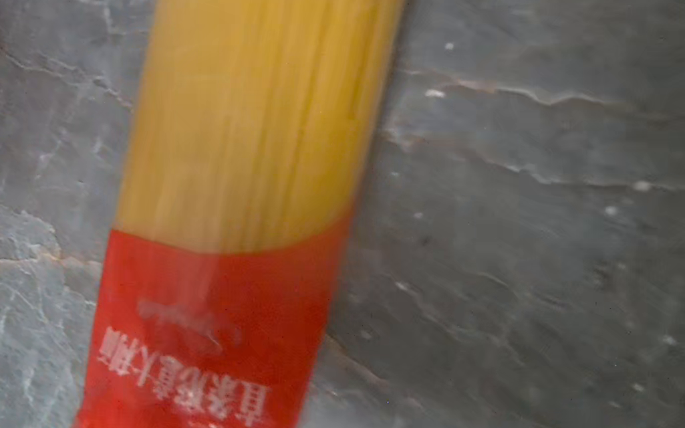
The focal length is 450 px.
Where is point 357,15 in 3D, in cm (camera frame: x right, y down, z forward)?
(0.2, -5.0, 13.6)

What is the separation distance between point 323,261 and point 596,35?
0.334ft

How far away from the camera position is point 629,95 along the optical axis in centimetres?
15.8

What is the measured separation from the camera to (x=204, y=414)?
119 mm

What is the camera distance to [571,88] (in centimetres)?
15.9

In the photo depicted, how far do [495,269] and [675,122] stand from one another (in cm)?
5.9

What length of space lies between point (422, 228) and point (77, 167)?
136 mm

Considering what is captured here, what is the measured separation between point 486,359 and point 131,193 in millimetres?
123

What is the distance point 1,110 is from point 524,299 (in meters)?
0.216

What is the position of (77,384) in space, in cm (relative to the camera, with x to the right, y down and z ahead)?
(-10.7, 6.4, 15.7)

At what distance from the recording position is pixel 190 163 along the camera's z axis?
133 mm

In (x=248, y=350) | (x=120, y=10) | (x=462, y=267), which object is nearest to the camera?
(x=248, y=350)

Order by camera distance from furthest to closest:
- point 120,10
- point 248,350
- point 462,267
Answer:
point 120,10 > point 462,267 > point 248,350

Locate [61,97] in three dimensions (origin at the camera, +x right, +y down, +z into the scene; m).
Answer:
(-0.118, -0.047, 0.174)

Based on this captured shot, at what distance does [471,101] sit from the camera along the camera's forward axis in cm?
16.1

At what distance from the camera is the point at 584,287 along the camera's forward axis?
15.1 centimetres

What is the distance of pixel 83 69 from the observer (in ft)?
0.574

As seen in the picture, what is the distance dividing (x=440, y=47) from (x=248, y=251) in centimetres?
9.0

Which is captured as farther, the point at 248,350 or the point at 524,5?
the point at 524,5

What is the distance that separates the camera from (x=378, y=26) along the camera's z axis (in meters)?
0.141

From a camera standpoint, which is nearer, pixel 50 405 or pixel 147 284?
pixel 147 284

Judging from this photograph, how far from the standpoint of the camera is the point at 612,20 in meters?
0.161
